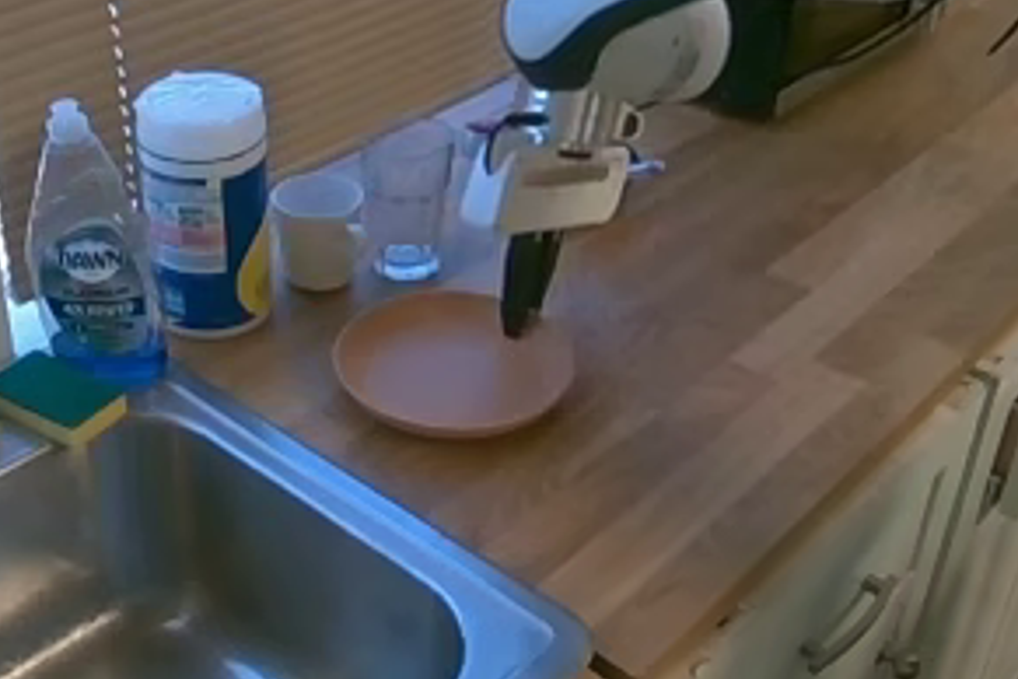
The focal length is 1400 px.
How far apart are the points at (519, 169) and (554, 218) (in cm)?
8.3
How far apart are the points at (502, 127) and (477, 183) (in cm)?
4.8
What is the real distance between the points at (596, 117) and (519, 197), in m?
0.090
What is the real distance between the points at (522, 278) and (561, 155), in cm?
11.0
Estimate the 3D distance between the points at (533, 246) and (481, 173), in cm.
10.0
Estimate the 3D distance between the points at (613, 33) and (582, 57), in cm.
3.0
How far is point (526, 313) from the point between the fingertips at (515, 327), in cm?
2.3
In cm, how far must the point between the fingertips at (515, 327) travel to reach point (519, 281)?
4.8
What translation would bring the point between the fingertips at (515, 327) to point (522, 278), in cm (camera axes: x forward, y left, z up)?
-3.1, -0.1, 4.3
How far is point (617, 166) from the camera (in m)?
1.216
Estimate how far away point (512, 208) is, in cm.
110.8
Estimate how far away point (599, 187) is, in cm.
120.6
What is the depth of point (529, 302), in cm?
118.8
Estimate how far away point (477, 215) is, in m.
1.103
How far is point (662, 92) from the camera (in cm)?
104.8
